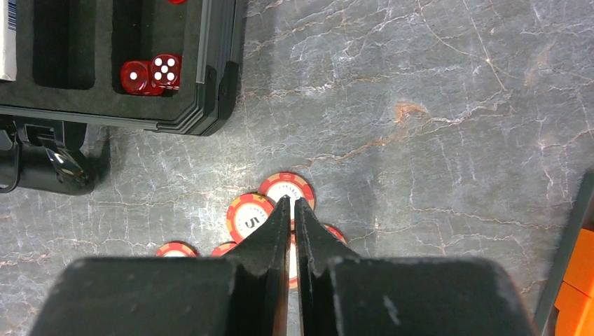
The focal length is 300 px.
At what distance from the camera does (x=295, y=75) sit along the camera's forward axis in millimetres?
200

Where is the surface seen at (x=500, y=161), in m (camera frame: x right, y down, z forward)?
(0.124, -0.005, 0.182)

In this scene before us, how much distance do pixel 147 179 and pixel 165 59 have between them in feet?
0.325

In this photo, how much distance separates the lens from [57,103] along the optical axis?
0.566 feet

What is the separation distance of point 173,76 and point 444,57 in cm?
16.0

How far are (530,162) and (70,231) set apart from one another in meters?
0.333

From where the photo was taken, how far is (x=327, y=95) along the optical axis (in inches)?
7.77

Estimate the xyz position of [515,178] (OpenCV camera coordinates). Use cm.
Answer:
(13.3, 0.5, 18.1)

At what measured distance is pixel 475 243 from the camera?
7.39 inches

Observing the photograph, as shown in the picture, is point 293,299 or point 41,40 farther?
point 41,40

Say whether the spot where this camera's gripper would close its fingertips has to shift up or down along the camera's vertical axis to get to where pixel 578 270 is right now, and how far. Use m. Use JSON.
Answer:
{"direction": "down", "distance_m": 0.039}

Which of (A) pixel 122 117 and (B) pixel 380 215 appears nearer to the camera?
(A) pixel 122 117

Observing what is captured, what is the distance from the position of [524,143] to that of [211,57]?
7.36 inches

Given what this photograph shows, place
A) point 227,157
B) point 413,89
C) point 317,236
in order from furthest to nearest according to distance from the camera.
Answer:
point 227,157
point 413,89
point 317,236

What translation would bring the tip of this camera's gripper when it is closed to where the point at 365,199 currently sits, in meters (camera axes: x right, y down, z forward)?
(0.047, 0.003, 0.048)

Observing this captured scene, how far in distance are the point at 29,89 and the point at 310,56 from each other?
0.169m

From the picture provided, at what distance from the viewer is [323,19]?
194 mm

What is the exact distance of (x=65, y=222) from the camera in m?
0.243

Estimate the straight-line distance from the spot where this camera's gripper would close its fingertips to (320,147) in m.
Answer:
0.063

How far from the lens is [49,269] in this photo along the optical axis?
249 millimetres

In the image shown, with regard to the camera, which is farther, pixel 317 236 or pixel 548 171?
pixel 548 171

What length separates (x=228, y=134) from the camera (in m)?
0.212

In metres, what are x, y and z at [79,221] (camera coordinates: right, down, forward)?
(-0.173, 0.042, 0.240)

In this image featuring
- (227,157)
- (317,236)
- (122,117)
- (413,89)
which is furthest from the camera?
(227,157)

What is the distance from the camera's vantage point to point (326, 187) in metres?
0.202

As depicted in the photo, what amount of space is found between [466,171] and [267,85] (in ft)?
0.455

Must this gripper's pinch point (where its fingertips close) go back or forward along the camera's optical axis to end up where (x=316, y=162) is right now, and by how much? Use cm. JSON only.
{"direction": "forward", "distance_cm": 5.2}
